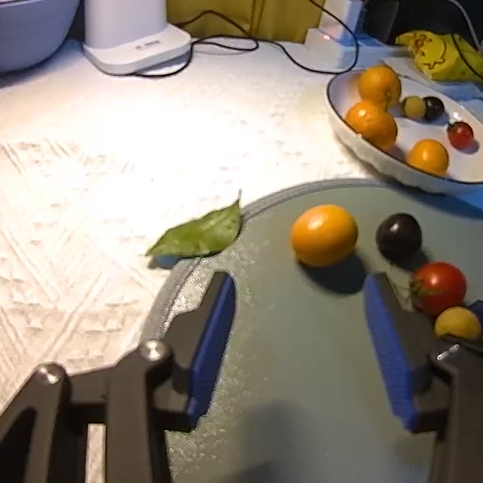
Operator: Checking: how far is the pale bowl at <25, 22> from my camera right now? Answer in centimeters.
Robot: Approx. 22.2 cm.
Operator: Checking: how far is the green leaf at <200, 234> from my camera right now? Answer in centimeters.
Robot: Approx. 19.5 cm.
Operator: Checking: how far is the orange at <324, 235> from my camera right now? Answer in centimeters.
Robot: Approx. 18.2 cm.
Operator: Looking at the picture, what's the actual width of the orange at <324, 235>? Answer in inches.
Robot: Approx. 1.4 in.
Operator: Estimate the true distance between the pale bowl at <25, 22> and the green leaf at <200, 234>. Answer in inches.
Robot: Approx. 9.7 in.
